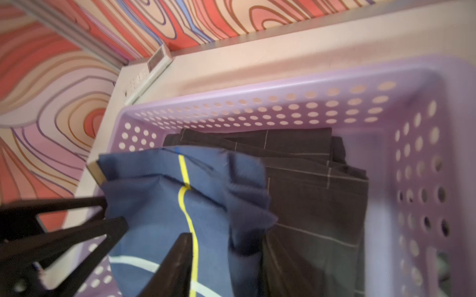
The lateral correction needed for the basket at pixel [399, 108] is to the right.
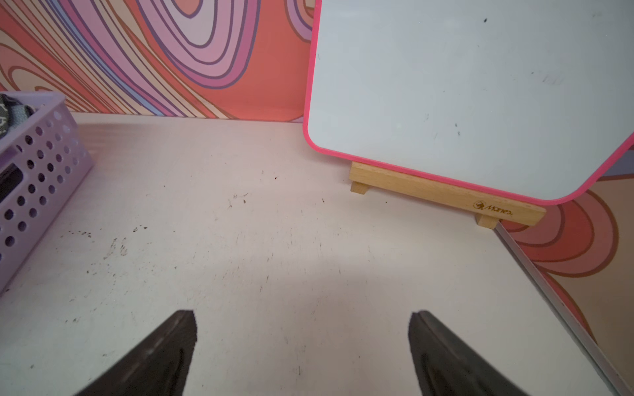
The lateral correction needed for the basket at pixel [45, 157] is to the left.
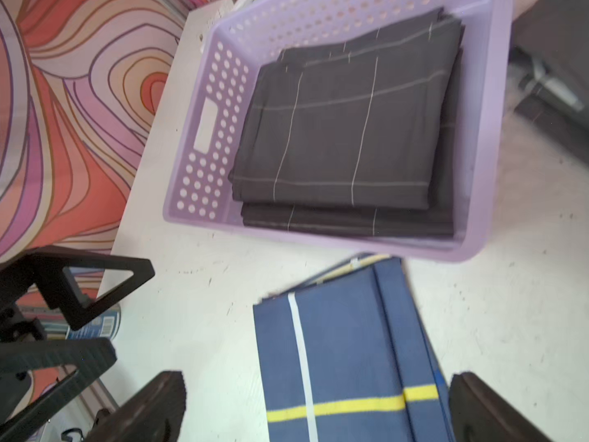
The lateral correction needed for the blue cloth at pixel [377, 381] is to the right.
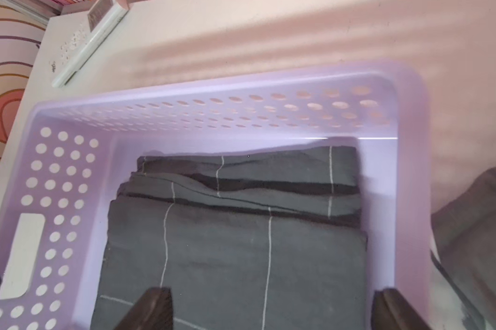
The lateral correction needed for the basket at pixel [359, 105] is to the right.
